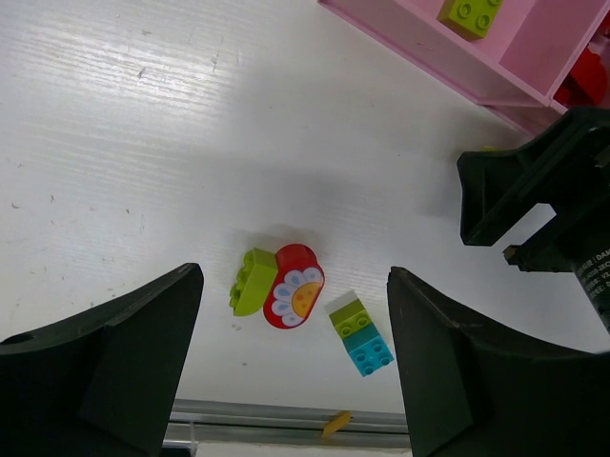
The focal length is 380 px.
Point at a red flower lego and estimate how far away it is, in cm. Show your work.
Location: (294, 298)
Endpoints: (286, 327), (305, 246)
Size in pixels = √((305 − 286)² + (327 − 246)²) = 83 px
Physical size ≈ 6.7 cm
Depth = focal length × physical size / size in pixels = 380 × 6.7 / 83 = 30.7 cm
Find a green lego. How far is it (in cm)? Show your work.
Location: (252, 281)
Endpoints: (241, 315), (265, 251)
Size in pixels = √((265 − 241)² + (315 − 251)²) = 68 px
Physical size ≈ 5.3 cm
Depth = focal length × physical size / size in pixels = 380 × 5.3 / 68 = 29.6 cm
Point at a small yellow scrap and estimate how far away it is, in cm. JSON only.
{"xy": [335, 423], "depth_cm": 38.9}
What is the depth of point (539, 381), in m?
0.050
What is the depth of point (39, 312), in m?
0.295
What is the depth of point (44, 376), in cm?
6.3
